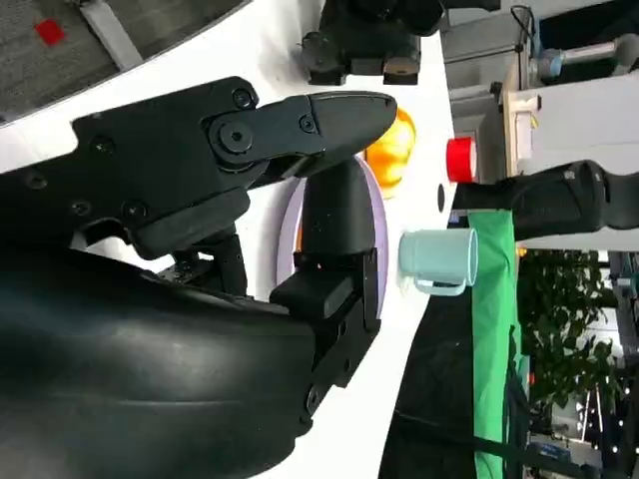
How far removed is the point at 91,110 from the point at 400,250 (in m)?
0.449

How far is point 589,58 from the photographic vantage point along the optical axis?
2.011 meters

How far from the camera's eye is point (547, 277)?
3.721 metres

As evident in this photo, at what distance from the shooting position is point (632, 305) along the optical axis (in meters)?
3.913

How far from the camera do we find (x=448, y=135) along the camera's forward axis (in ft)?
2.663

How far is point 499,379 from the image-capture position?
89.4 cm

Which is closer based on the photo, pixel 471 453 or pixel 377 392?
pixel 377 392

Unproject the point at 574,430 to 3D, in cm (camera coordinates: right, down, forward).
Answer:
(280.8, 207.1, 426.7)

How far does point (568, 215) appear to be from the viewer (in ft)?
4.215

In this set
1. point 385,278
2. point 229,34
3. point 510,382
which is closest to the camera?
point 229,34

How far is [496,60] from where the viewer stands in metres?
2.002

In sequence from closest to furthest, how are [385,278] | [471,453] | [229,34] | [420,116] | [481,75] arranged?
[229,34] < [385,278] < [420,116] < [471,453] < [481,75]

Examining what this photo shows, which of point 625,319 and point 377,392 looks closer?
point 377,392

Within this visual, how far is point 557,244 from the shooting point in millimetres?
2354

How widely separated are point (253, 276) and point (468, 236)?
34.9 cm

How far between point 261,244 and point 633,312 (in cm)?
489.9

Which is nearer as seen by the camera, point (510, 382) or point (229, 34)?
point (229, 34)

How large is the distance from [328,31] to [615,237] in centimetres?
257.5

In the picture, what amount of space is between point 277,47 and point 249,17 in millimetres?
33

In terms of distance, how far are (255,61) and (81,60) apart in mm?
754

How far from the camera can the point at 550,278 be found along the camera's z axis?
372.1 cm

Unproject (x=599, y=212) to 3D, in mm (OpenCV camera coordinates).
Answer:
(904, -101, 1253)

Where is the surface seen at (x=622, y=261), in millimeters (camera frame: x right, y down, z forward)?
(3030, 188, 3876)
